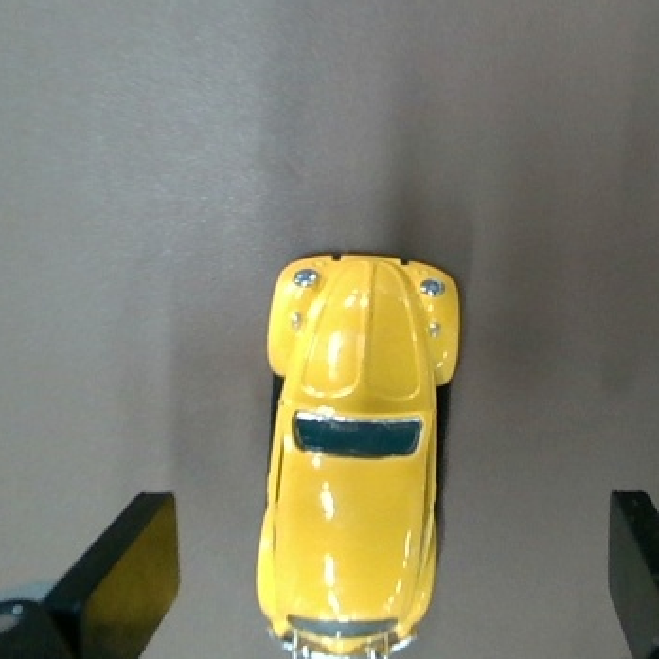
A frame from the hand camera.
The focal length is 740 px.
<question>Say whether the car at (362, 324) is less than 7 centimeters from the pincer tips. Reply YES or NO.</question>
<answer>YES</answer>
